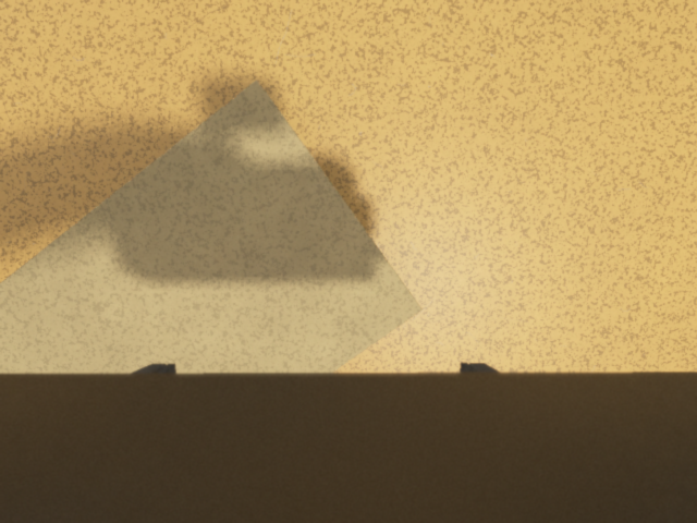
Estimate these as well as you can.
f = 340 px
Is the fingertip distance to the box at column 208, row 265 shorter than 9 cm? (Y/N)
Answer: N
Sighting down the gripper, is the spot at column 212, row 304 within 3.3 cm of that line? (Y/N)
Answer: N
Where does the spot at column 683, row 160 lie vertically with respect to the gripper's line of approach, according to the wrist camera? Report lengths in cm.
Answer: up: 8.0 cm
